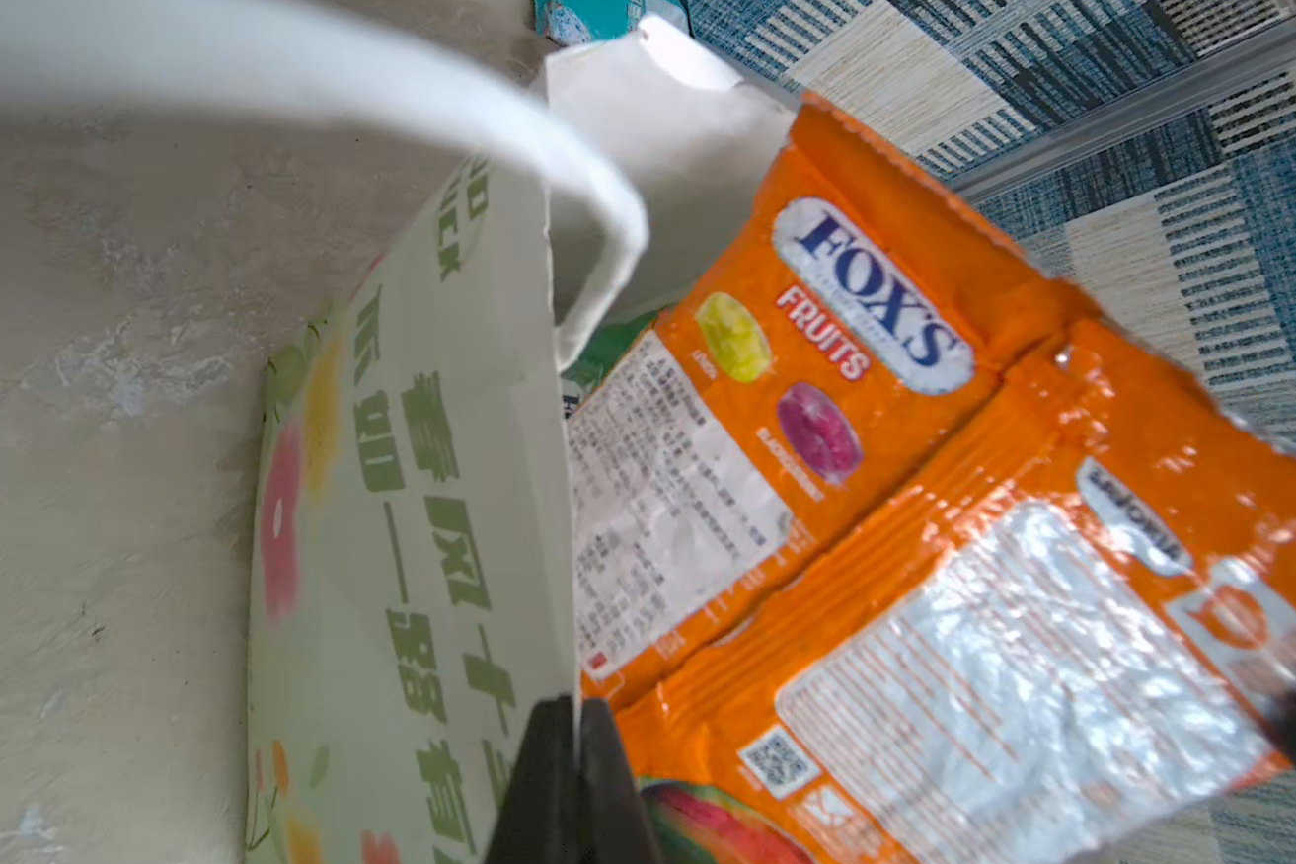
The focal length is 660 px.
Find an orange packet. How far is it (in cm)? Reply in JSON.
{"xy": [1013, 676], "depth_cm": 12.9}
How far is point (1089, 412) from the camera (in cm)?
12.1
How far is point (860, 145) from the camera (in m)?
0.142
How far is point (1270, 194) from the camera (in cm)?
65.7
